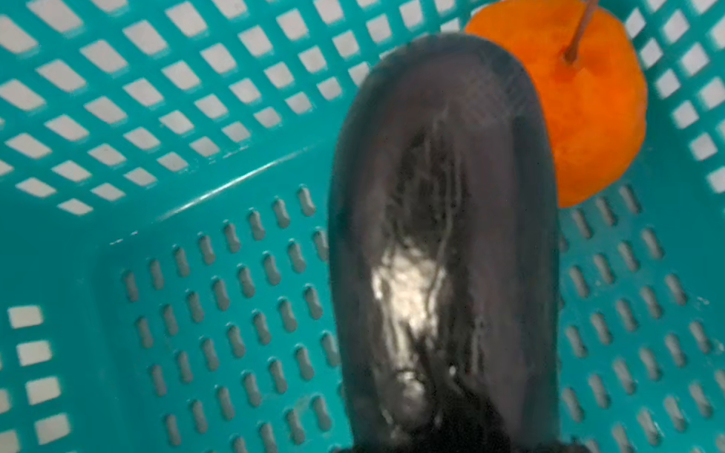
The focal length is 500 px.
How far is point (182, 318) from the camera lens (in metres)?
0.179

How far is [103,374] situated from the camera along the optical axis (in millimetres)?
176

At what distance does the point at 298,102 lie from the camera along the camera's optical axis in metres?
0.161

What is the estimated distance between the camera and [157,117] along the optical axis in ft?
0.492

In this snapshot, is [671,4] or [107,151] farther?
[107,151]

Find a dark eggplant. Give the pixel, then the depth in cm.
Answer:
(431, 234), 7.6 cm

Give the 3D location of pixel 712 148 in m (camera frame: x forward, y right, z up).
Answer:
(0.128, 0.102, 0.021)

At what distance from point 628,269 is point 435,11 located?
98 mm

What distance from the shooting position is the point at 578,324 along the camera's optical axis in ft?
0.496

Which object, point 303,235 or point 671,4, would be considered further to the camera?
point 303,235

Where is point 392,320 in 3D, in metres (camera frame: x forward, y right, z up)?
(0.078, 0.005, -0.013)

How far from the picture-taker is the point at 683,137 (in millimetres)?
137

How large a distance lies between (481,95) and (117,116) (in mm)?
110

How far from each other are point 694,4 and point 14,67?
0.547 ft

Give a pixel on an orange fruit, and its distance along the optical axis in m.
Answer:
(594, 104), 0.119 m

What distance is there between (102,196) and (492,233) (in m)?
0.137

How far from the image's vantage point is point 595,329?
150 mm

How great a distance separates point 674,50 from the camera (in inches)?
5.05

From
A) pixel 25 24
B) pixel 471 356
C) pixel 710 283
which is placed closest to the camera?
pixel 471 356
